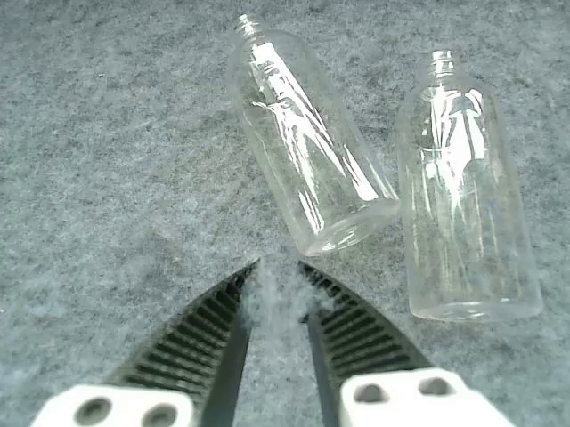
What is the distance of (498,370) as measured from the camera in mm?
151

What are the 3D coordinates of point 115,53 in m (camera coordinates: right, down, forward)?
(-0.090, -0.084, 0.213)

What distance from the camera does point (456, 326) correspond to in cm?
15.7

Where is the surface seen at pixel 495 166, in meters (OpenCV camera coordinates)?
(0.095, -0.021, 0.182)

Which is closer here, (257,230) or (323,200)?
(323,200)

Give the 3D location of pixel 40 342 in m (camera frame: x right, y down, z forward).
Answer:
(-0.097, 0.051, 0.159)

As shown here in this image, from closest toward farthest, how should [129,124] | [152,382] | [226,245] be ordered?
[152,382] < [226,245] < [129,124]

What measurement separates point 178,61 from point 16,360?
0.154m

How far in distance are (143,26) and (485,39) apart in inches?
7.15

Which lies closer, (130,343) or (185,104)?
(130,343)

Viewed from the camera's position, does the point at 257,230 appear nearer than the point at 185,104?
Yes

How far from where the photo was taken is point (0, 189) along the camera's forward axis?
18.6 cm

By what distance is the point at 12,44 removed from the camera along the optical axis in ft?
0.718

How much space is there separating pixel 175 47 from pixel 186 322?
0.542 ft

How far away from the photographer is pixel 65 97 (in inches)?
8.03

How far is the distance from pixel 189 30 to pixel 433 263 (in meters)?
0.172

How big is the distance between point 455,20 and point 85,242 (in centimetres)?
21.5

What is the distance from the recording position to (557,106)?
19.3 centimetres

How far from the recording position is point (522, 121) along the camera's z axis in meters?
0.191

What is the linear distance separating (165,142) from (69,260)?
0.067 meters

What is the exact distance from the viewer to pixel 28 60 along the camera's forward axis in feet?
0.702

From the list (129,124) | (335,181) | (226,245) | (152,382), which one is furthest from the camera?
(129,124)

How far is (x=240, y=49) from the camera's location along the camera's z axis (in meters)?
0.202
